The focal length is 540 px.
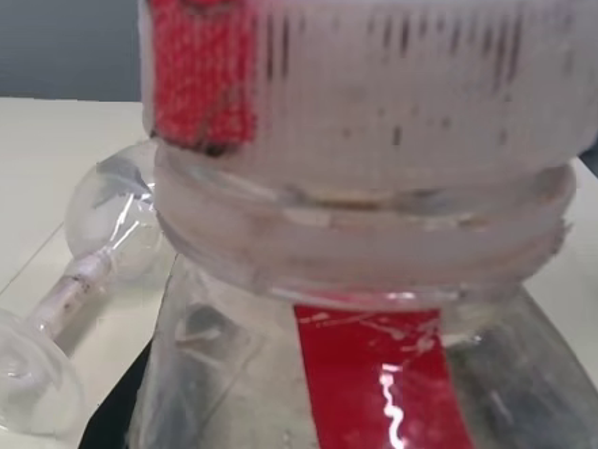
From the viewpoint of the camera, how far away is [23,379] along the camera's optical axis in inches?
8.83

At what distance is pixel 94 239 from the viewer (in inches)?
11.74

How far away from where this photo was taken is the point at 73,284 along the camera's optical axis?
261mm

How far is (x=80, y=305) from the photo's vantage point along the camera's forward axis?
0.26m

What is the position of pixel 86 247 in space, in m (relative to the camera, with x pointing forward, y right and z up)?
(0.297, -0.120, -0.013)

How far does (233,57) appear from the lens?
68 mm

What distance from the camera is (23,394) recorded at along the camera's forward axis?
0.737ft

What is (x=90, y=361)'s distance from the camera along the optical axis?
25.3 cm

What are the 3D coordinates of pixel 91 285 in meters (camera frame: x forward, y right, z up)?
(0.271, -0.106, -0.031)

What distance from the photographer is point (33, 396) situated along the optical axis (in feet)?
0.74

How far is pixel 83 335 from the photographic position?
26.8cm
